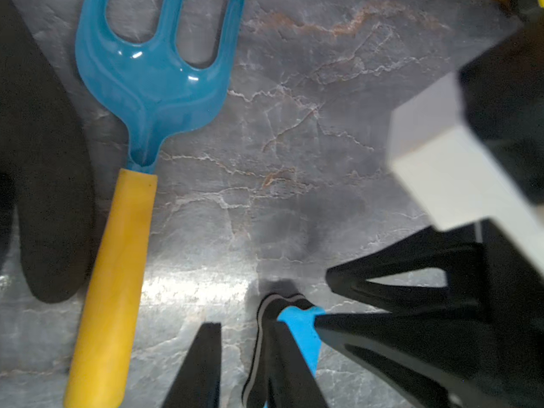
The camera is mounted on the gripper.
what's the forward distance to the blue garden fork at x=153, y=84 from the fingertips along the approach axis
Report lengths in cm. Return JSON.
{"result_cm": 7.5}
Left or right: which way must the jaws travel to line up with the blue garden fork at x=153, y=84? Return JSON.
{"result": "left"}
